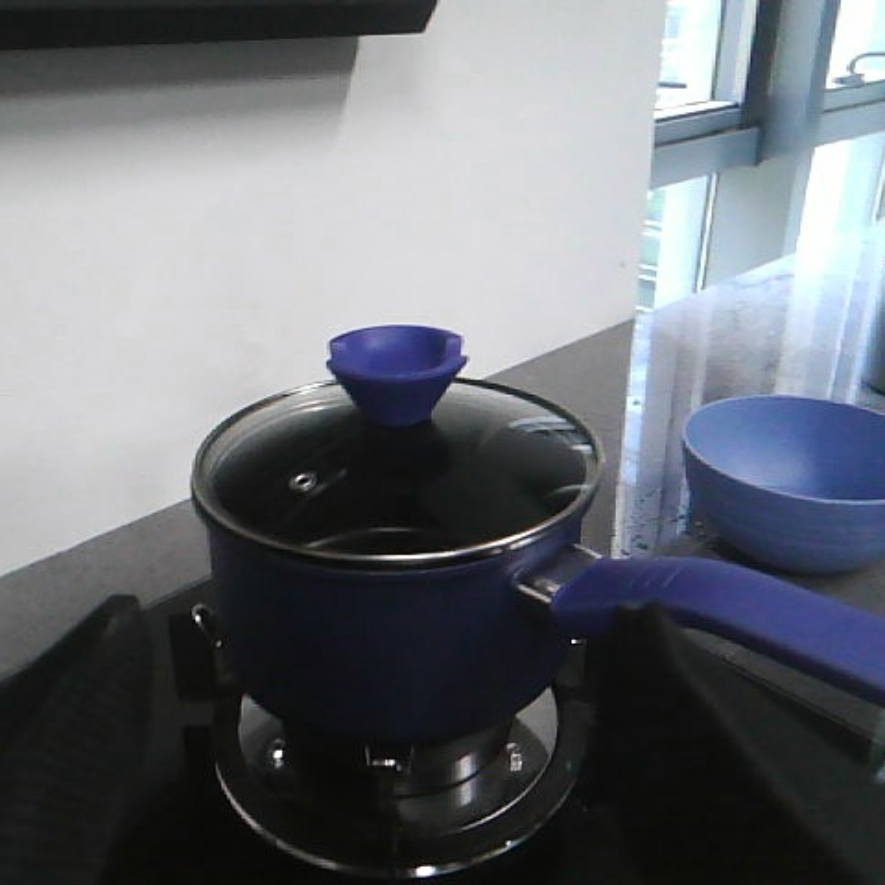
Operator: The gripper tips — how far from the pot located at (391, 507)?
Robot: 211 millimeters
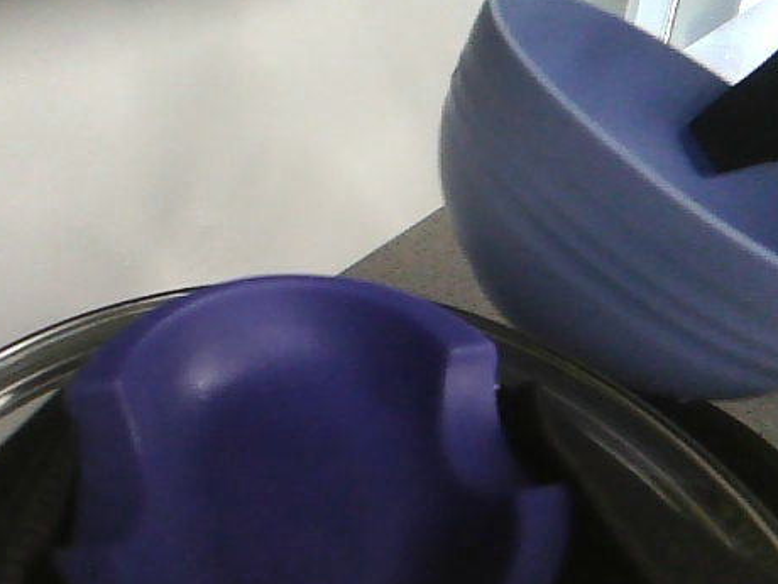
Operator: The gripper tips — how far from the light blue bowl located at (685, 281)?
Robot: 120 millimeters
